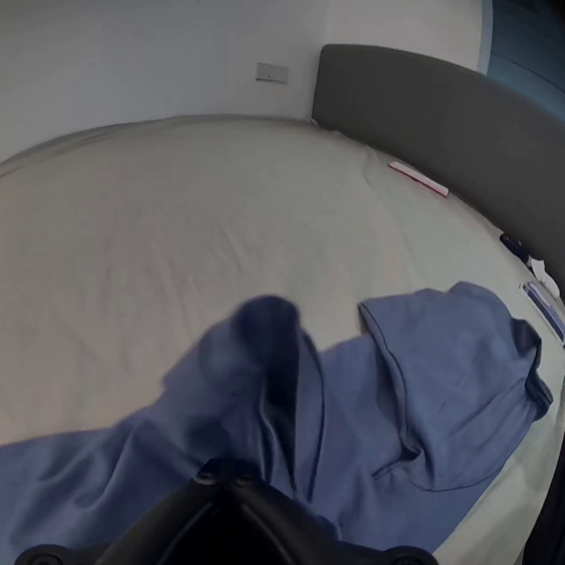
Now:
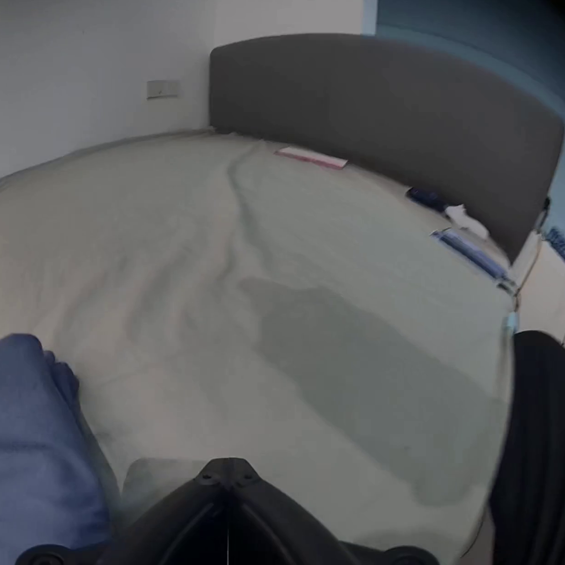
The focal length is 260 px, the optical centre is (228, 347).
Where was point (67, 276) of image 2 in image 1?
[265, 251]
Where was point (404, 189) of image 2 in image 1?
[498, 232]
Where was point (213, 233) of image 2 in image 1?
[383, 247]
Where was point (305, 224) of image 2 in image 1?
[442, 257]
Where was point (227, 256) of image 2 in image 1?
[402, 274]
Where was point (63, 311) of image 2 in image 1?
[279, 287]
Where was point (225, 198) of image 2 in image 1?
[376, 211]
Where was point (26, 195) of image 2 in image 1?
[149, 150]
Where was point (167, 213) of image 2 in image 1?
[335, 213]
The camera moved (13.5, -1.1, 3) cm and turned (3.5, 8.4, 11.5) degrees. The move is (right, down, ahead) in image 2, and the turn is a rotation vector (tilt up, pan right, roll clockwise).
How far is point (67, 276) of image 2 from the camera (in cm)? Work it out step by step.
Match in image 1: (265, 251)
Lens distortion: too large to triangulate
Depth by eye ≈ 21.0 cm
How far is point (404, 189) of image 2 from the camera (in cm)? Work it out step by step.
Match in image 1: (498, 232)
Lens distortion: too large to triangulate
Depth by eye ≈ 54.8 cm
